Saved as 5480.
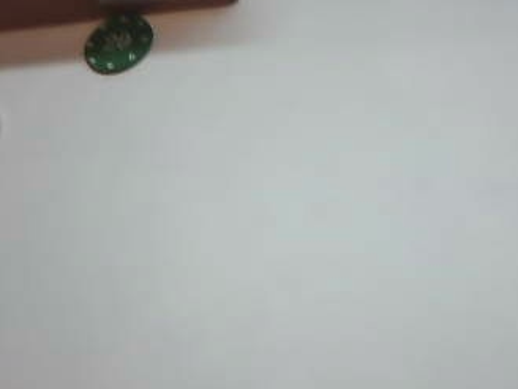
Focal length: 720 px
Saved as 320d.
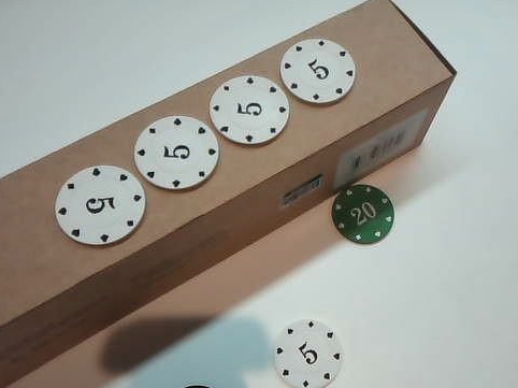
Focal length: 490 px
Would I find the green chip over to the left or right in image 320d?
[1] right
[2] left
[1]
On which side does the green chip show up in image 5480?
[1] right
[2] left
[2]
